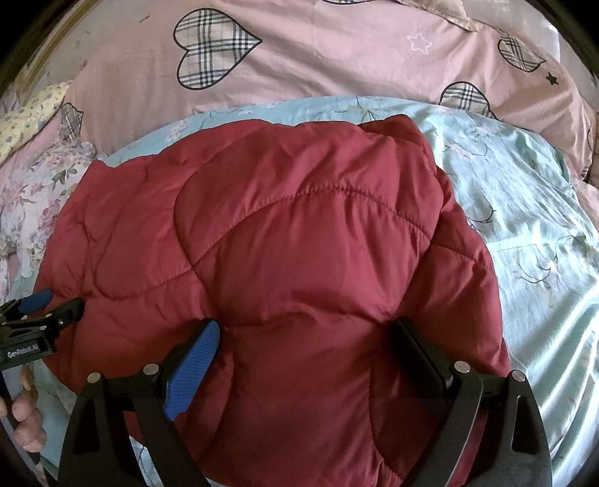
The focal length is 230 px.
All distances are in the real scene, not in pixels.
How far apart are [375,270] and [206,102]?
522 millimetres

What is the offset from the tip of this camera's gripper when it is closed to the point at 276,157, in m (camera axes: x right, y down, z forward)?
(-0.018, -0.097, 0.002)

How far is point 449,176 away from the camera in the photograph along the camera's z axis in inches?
10.00

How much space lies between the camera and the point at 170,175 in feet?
0.530

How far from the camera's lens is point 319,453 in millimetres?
63

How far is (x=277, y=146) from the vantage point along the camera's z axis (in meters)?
0.138

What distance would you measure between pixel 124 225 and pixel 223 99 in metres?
0.430

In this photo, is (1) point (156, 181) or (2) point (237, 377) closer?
(2) point (237, 377)

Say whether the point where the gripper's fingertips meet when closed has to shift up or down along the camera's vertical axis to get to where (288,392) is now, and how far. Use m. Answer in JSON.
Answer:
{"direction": "down", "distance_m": 0.018}

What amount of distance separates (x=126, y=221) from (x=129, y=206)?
0.020m

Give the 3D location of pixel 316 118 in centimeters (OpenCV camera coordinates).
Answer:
(2.4, -25.3, 36.8)

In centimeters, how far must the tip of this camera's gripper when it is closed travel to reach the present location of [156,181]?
16.0

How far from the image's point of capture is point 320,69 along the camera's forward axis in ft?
1.149

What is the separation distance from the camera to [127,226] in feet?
0.404

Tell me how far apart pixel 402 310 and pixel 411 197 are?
2.42 inches

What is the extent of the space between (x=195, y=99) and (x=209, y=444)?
571mm

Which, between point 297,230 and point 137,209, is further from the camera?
point 137,209

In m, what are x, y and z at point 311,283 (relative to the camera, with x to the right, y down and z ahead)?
(0.003, 0.011, 0.098)

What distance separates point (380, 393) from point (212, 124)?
19.83 inches

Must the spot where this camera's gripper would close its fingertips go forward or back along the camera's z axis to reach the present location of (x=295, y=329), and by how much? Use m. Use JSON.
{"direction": "back", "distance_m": 0.035}

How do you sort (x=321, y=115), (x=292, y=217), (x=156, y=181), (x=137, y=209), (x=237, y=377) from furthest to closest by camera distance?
(x=321, y=115) > (x=156, y=181) > (x=137, y=209) > (x=292, y=217) > (x=237, y=377)

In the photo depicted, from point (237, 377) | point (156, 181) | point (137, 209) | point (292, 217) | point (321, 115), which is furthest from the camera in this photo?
point (321, 115)

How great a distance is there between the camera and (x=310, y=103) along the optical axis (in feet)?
1.287

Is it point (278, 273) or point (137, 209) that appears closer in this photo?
point (278, 273)

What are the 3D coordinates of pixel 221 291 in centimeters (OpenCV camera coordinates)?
(-4.0, 1.7, 10.5)

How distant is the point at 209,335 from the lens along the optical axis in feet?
0.306

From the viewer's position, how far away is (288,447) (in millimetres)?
65
